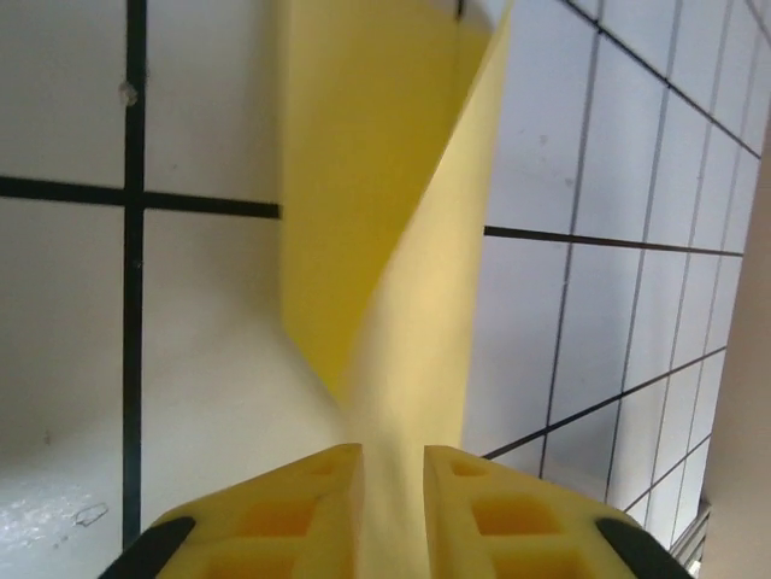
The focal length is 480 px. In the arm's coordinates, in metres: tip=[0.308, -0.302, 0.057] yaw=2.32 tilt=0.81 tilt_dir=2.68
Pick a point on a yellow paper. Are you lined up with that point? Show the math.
Yellow paper: at (392, 85)
Going straight down, the gripper lands at: (258, 391)
Offset right in the picture: about 0.048 m
Offset up in the picture: about 0.085 m
Picture right, in the arm's axes = (cos(yaw), sin(yaw)) = (cos(2.32), sin(2.32)) = (-0.681, 0.732)
Picture up, in the arm's axes = (-sin(yaw), cos(yaw)) = (-0.732, -0.681)
Move = offset right * picture right + offset up * picture up = 0.048 * (-0.681, 0.732) + 0.085 * (-0.732, -0.681) = (-0.095, -0.023) m
New position = tip + move = (0.308, -0.302) + (-0.095, -0.023) = (0.213, -0.325) m
Distance to move = sqrt((-0.095)^2 + (-0.023)^2) = 0.098 m
Lined up (within 0.02 m)? 0.098 >= 0.02, so no
